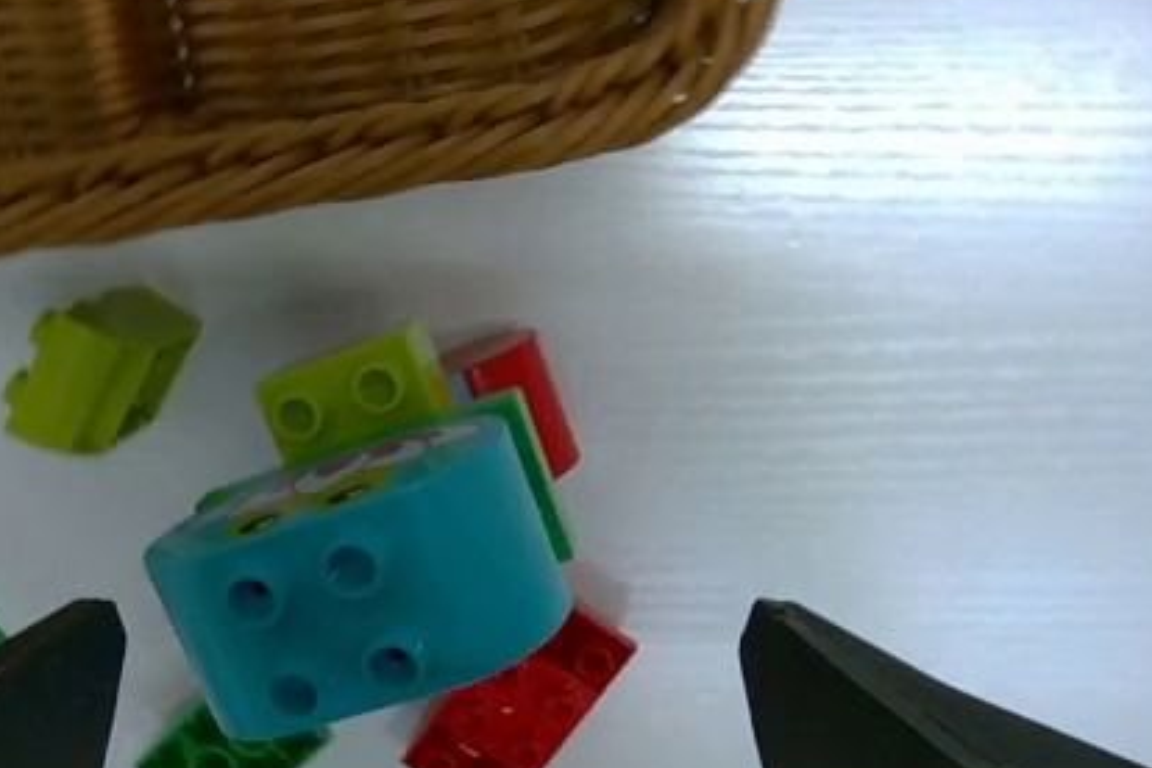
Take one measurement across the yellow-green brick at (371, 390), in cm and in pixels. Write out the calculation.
Actual size ≈ 3.4 cm
Edge pixels: (270, 425), (441, 366)
Size in pixels = sqrt((441 - 270)^2 + (425 - 366)^2) = 181 px
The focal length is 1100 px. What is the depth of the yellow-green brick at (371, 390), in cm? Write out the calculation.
Distance from the camera = focal length * actual size / size in pixels = 1100 * 3.4 / 181 = 20.7 cm
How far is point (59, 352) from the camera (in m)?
0.239
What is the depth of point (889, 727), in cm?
10.1
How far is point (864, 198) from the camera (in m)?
0.251
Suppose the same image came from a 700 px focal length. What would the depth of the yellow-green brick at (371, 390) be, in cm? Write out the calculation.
Distance from the camera = focal length * actual size / size in pixels = 700 * 3.4 / 181 = 13.1 cm
